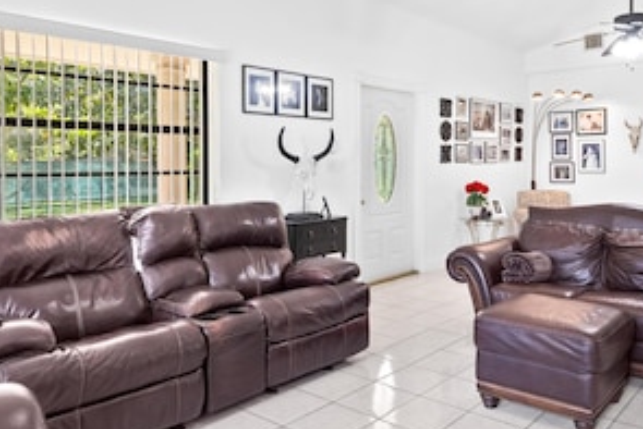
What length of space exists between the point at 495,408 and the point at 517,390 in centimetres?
19

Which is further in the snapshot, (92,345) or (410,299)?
(410,299)

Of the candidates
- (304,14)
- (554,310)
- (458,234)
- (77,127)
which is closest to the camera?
(554,310)

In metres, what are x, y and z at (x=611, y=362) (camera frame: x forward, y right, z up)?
(2.59, 1.41, -0.73)

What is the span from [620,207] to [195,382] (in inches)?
112

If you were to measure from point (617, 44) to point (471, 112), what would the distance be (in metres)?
2.66

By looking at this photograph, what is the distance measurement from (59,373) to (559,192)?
6204 millimetres

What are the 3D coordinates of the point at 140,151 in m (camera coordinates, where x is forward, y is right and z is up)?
(4.49, -1.20, 0.47)

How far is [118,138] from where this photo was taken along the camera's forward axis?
14.4 ft

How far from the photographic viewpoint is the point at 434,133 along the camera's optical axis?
637 centimetres

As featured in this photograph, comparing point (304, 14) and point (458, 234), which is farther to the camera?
point (458, 234)

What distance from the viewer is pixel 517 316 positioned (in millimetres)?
2814

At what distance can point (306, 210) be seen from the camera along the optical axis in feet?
16.9

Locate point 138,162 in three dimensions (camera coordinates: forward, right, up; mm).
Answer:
(4478, -1214, 392)

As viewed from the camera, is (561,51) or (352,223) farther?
(561,51)

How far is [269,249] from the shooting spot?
3967 millimetres

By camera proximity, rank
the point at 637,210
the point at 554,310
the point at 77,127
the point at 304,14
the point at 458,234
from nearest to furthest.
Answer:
1. the point at 554,310
2. the point at 637,210
3. the point at 77,127
4. the point at 304,14
5. the point at 458,234

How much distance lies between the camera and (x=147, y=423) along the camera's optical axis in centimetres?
289

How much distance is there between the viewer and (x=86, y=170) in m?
4.27

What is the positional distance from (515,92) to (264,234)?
5059 mm

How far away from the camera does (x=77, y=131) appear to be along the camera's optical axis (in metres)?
4.22

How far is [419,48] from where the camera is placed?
6097mm

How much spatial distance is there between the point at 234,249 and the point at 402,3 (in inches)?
130
